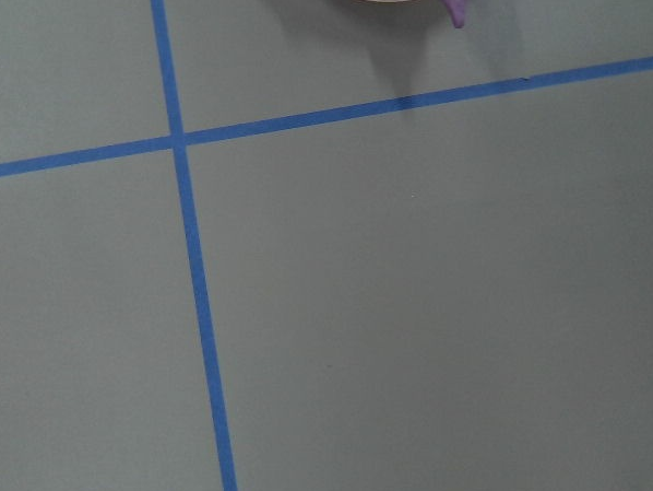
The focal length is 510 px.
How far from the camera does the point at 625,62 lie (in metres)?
0.387

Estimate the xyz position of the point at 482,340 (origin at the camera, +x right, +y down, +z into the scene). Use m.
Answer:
(0.114, 0.070, 0.372)

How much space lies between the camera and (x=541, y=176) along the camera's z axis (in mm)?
381

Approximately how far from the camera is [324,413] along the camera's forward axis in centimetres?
36.9

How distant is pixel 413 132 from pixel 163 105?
0.192 metres

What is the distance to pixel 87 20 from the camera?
0.392m

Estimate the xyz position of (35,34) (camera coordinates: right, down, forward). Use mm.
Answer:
(-226, -164, 391)

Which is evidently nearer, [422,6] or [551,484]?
[551,484]

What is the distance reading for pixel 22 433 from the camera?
1.212ft

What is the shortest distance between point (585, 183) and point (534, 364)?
14.1 centimetres

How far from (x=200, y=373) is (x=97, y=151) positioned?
0.606 ft

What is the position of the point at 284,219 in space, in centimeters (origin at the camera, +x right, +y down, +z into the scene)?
(-3.2, -2.0, 38.0)

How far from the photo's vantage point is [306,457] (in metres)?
0.367

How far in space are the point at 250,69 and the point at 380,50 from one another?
0.101 m

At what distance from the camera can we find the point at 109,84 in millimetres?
388

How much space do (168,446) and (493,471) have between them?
235 millimetres

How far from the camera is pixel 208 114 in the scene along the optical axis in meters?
0.386

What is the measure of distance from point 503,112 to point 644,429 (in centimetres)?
25.4

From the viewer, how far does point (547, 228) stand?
1.240 ft
